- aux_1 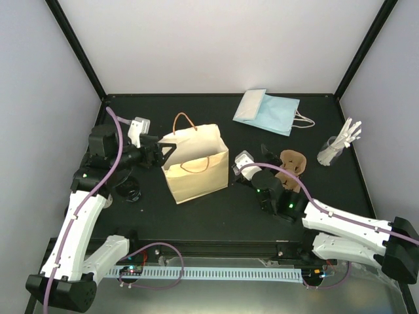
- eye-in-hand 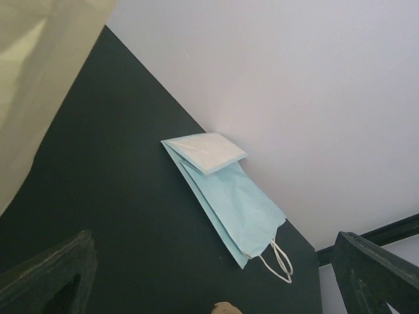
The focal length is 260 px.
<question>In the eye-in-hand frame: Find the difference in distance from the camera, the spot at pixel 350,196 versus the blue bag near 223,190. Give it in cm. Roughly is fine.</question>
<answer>13</answer>
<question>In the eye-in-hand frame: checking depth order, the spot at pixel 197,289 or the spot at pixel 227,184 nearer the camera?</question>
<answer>spot at pixel 197,289</answer>
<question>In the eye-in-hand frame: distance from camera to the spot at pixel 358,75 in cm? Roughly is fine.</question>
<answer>50</answer>
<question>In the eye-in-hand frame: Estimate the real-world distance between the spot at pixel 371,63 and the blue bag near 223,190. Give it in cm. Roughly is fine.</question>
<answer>37</answer>
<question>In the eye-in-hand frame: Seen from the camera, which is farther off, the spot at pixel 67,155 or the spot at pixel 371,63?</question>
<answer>spot at pixel 371,63</answer>
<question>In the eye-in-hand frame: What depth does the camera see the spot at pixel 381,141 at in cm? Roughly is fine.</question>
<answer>54</answer>
